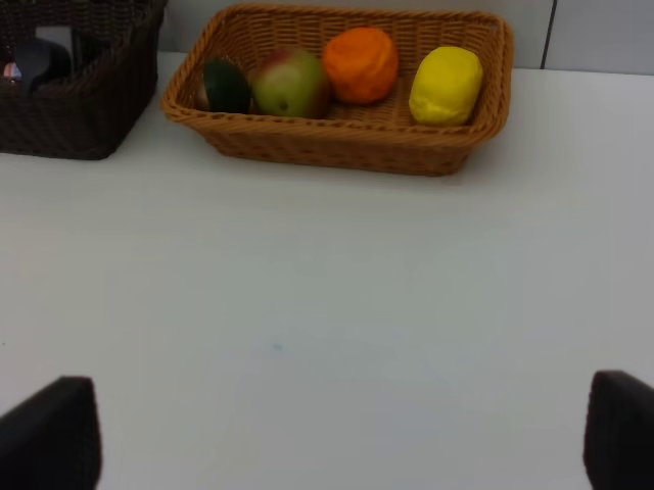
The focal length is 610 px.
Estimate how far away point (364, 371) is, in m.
0.42
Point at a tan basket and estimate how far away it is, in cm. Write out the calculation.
Pixel: (338, 143)
Edges: (169, 82), (509, 96)
Apparent size = sqrt((509 - 169)^2 + (96 - 82)^2) = 340 px
True size ≈ 29.7 cm
Distance = focal length * true size / apparent size = 610 * 29.7 / 340 = 53.3 cm
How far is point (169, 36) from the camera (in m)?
0.71
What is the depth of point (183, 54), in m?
0.72
